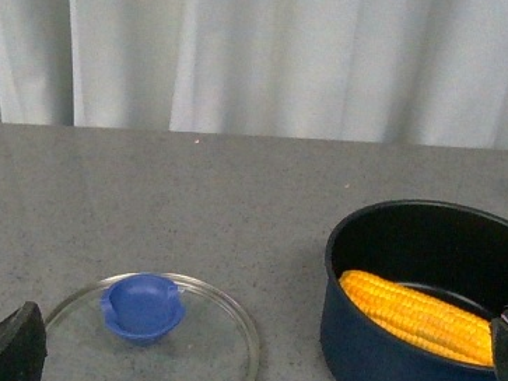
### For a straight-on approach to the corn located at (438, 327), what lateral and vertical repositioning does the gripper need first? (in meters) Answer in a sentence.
The horizontal and vertical correction to target the corn located at (438, 327) is 0.141 m to the right and 0.181 m down.

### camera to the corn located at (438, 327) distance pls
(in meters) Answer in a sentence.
The corn located at (438, 327) has a depth from the camera of 0.366 m.

